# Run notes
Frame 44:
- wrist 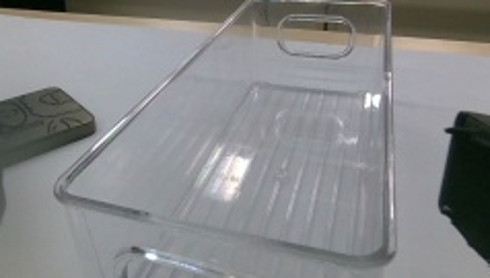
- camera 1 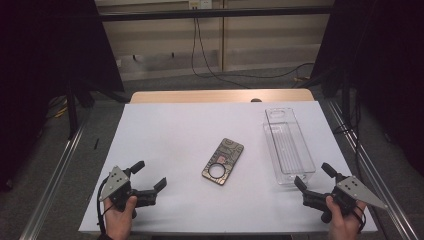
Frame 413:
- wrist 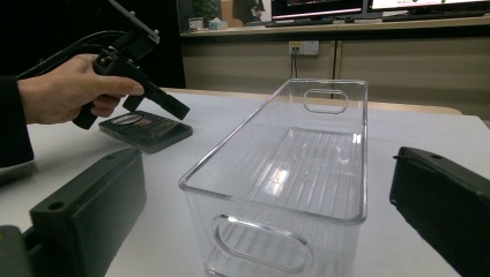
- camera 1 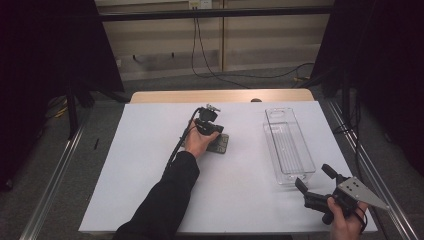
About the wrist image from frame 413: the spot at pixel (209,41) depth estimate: 130.0 cm
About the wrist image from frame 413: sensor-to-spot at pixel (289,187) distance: 25.2 cm
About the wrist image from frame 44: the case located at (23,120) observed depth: 29.7 cm
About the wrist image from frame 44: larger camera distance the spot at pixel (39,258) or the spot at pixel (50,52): The spot at pixel (50,52)
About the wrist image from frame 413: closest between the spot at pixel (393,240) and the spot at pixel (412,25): The spot at pixel (393,240)
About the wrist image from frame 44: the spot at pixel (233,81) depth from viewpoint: 31.1 cm
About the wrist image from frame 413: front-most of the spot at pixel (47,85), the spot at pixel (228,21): The spot at pixel (47,85)
